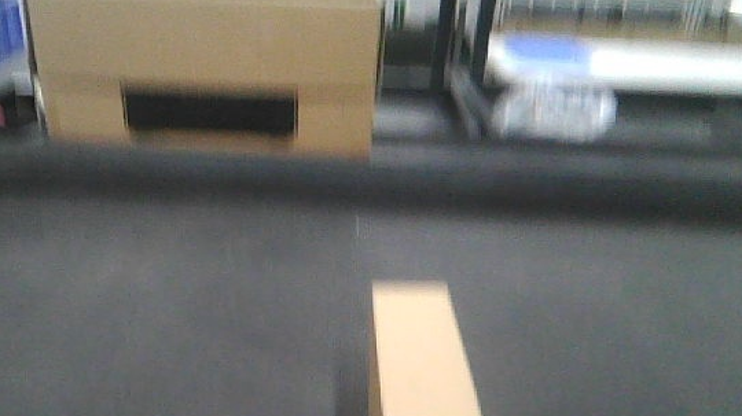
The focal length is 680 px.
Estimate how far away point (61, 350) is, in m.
0.66
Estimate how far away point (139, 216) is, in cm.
93.5
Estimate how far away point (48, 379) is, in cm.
62.0
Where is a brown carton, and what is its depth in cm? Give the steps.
Position in the image: (209, 63)
Edges: (36, 59), (376, 72)
Apparent size = √((376 - 36)² + (72 - 59)²) = 340 px
Physical size ≈ 45.8 cm
Depth = focal length · physical size / apparent size = 680 · 45.8 / 340 = 91.6 cm
